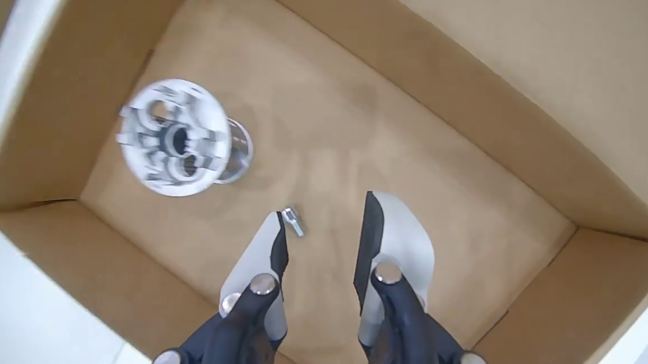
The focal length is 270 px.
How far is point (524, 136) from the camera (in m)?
0.14
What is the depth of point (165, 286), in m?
0.19
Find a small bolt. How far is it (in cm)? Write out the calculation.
Position in the image: (293, 224)
Endpoints: (287, 208), (298, 236)
Apparent span = √((298 − 287)² + (236 − 208)²) = 30 px
Physical span ≈ 2.1 cm
Distance = focal length × physical span ÷ apparent span = 270 × 2.1 ÷ 30 = 18.9 cm
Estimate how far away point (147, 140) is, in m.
0.14
